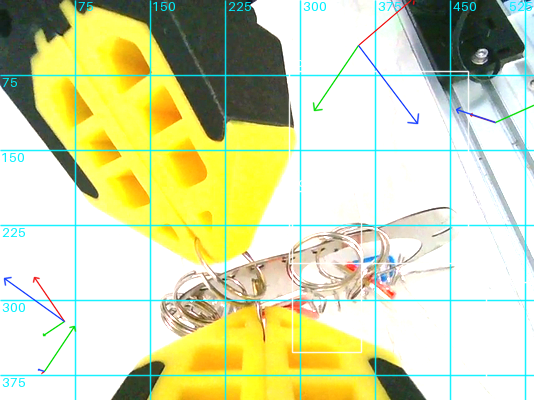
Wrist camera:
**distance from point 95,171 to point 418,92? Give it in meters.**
0.319

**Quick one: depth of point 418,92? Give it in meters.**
0.315

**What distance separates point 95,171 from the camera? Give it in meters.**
0.081

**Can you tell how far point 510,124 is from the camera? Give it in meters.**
0.276

